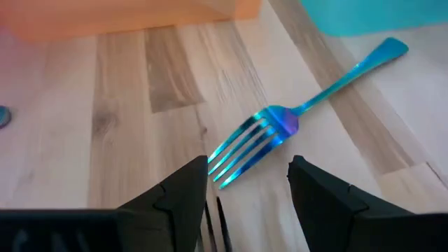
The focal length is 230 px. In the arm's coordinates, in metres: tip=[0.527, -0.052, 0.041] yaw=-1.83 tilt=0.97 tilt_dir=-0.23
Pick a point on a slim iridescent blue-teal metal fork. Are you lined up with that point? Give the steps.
Slim iridescent blue-teal metal fork: at (280, 126)
Going straight down, the gripper lands at: (245, 190)
Offset right in the image ≈ 0.022 m
Offset up in the image ≈ 0.032 m
Image right, in the arm's axes = (cos(yaw), sin(yaw)) = (cos(-1.83), sin(-1.83)) = (-0.256, -0.967)
Image up, in the arm's axes = (-sin(yaw), cos(yaw)) = (0.967, -0.256)
Move = offset right * image right + offset up * image up = 0.022 * (-0.256, -0.967) + 0.032 * (0.967, -0.256) = (0.025, -0.029) m
New position = tip + move = (0.527, -0.052) + (0.025, -0.029) = (0.552, -0.081) m
Length of the move = sqrt(0.025^2 + (-0.029)^2) = 0.038 m
Lined up (within 0.02 m)? 0.038 >= 0.02, so no
